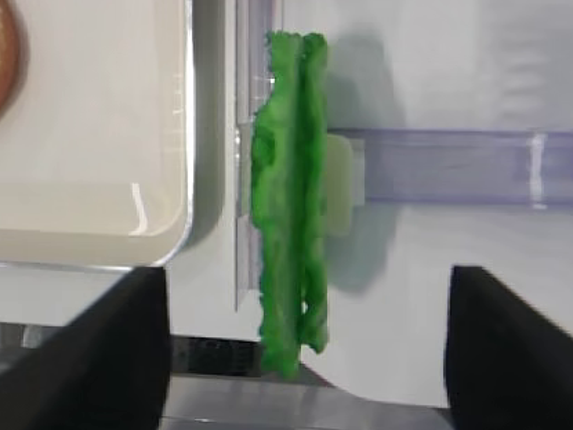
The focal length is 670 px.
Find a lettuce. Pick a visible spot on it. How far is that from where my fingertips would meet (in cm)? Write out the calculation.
Where the fingertips would meet: pixel (306, 310), depth ~ 12.2 cm
Lettuce: pixel (290, 195), depth ~ 19.6 cm
Ahead = object depth - fingertip depth = 19.6 - 12.2 = 7.4 cm
Right of the fingertips ~ -0.5 cm
Down from the fingertips ~ -1.8 cm
Distance = sqrt(ahead**2 + right**2 + down**2) = sqrt(7.4**2 + (-0.5)**2 + (-1.8)**2) = 7.6 cm
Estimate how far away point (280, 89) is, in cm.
19.5
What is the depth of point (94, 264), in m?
0.304
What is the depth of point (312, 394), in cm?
59.9
